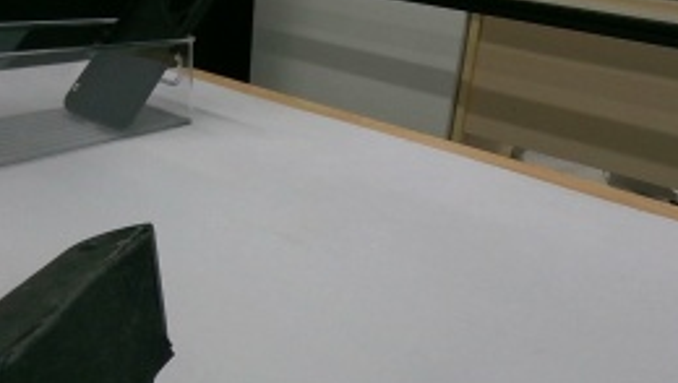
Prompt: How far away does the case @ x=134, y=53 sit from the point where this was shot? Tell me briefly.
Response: From where the picture was taken, the case @ x=134, y=53 is about 44.1cm away.

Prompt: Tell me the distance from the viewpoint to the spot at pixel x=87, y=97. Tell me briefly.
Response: The camera sees the spot at pixel x=87, y=97 at a depth of 42.5cm.

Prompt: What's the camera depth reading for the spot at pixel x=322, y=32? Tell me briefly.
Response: The distance from the camera to the spot at pixel x=322, y=32 is 174.9cm.

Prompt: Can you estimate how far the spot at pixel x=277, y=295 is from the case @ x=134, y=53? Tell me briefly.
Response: The straight-line distance between the case @ x=134, y=53 and the spot at pixel x=277, y=295 is 25.8cm.

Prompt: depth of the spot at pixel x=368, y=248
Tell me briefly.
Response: The camera sees the spot at pixel x=368, y=248 at a depth of 32.7cm.

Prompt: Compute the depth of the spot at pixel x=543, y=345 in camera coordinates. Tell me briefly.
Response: The spot at pixel x=543, y=345 sits 25.5cm from the camera.

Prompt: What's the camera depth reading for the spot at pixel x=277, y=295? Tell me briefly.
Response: The distance between the lens and the spot at pixel x=277, y=295 is 27.6cm.

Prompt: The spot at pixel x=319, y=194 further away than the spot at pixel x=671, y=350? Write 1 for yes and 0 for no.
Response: 1

